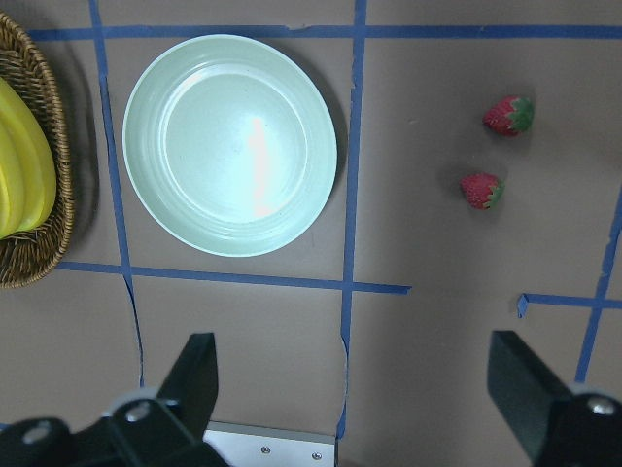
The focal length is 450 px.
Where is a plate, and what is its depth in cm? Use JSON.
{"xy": [229, 146], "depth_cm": 42.0}
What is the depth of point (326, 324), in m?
0.47
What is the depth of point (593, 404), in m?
0.10
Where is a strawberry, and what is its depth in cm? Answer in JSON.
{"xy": [482, 189], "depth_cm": 38.3}
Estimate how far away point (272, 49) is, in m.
0.37
